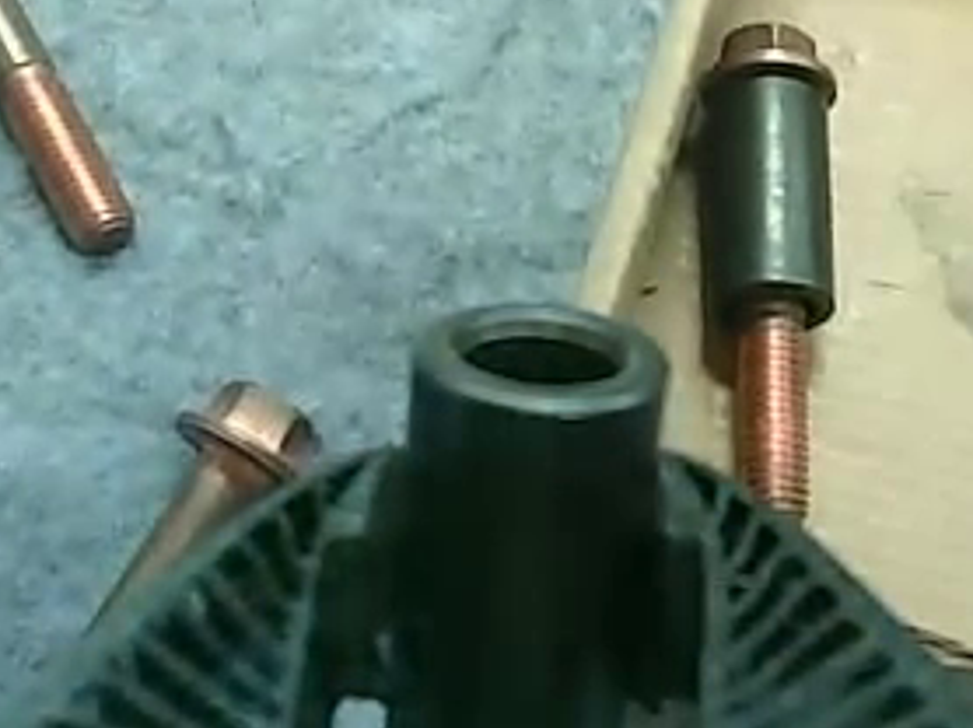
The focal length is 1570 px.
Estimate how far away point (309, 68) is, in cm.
24.7
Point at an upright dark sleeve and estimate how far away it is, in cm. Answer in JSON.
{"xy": [537, 635], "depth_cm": 11.4}
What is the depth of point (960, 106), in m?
0.252
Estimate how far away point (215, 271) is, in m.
0.229
